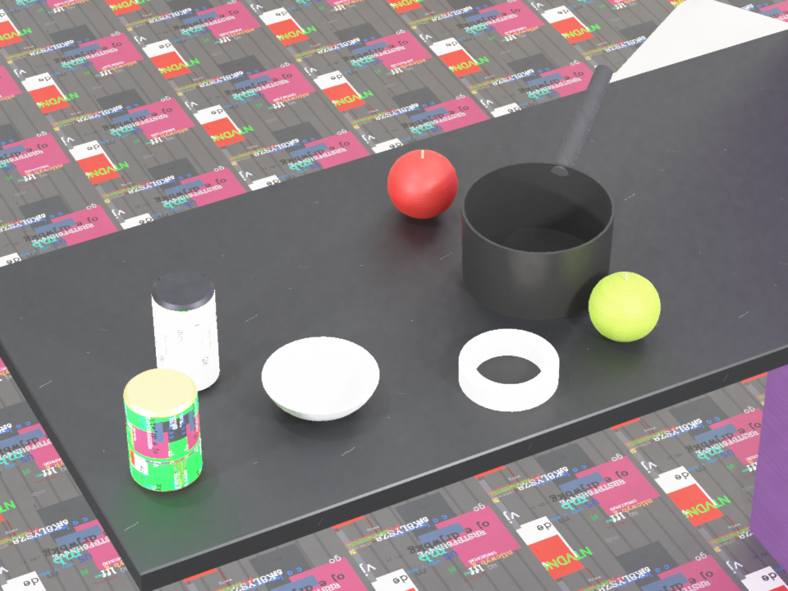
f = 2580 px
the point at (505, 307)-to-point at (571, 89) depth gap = 1.96m.
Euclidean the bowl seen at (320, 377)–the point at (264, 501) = 0.19m.
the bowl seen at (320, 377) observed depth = 2.77m.
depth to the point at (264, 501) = 2.63m.
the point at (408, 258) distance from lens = 2.94m.
